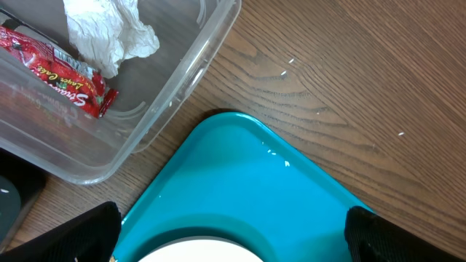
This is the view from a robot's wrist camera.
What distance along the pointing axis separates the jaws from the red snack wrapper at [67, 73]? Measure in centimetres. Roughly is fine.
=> The red snack wrapper at [67, 73] is 12 centimetres ahead.
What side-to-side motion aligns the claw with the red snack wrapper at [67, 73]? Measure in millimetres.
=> 135 millimetres to the left, roughly.
